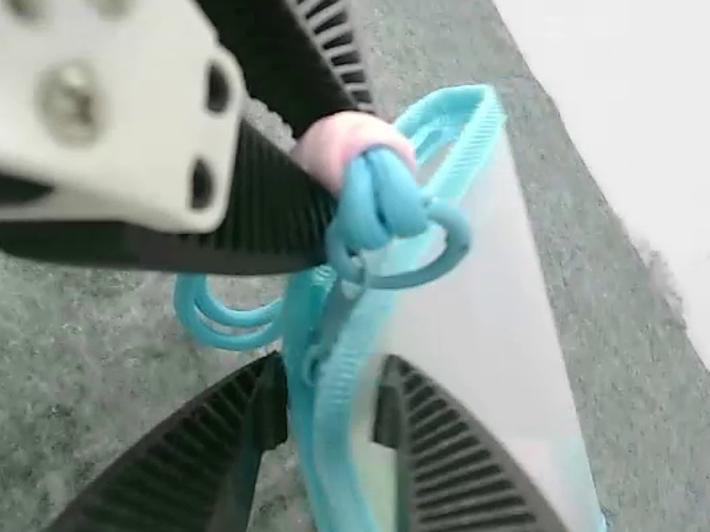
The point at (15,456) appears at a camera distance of 7 in.
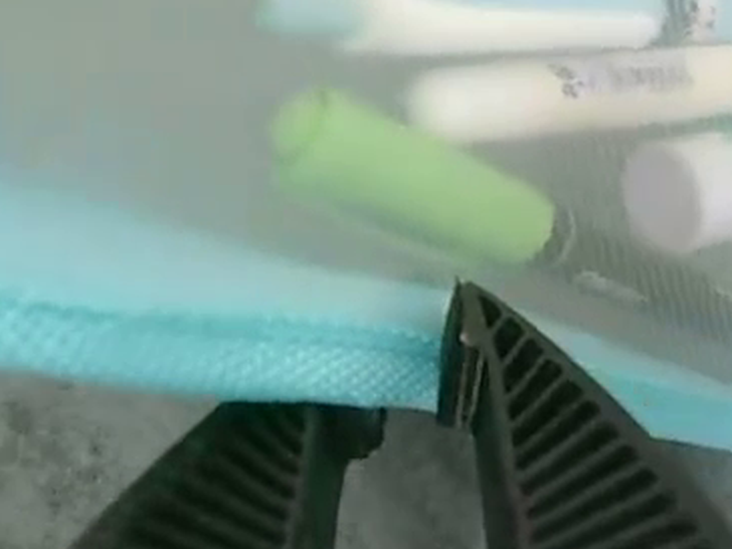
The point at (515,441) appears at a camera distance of 4 in.
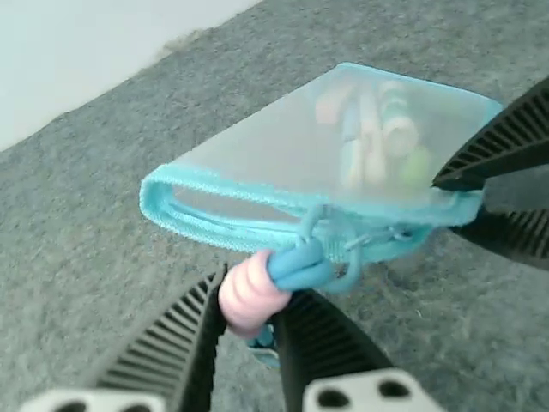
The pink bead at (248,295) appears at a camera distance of 4 in.
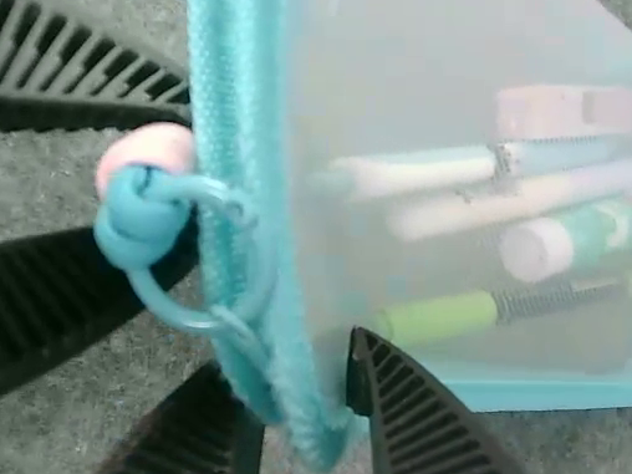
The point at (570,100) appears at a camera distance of 8 in.
